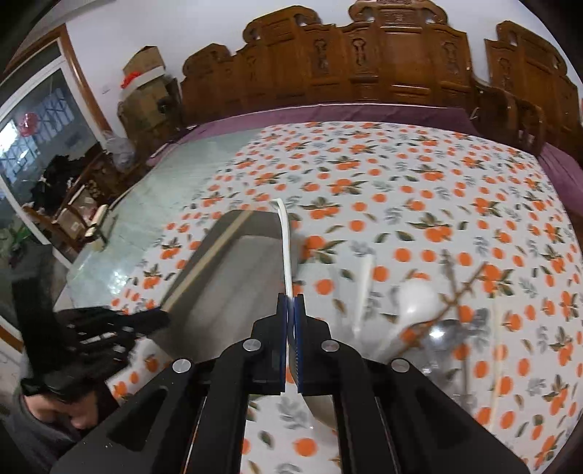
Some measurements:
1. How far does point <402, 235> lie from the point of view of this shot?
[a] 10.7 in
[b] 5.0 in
a
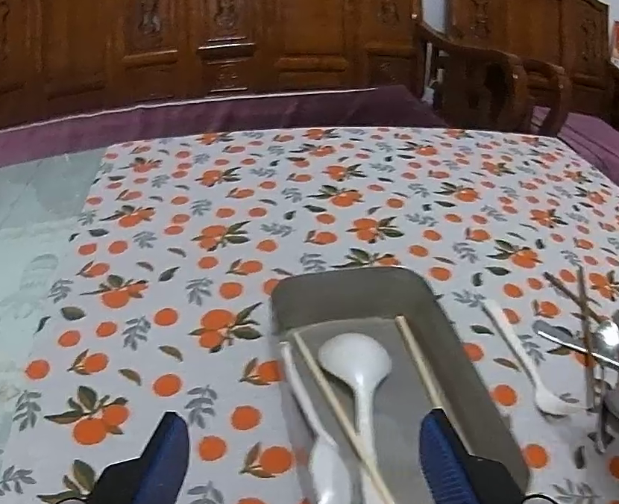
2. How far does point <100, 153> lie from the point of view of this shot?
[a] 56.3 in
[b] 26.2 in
b
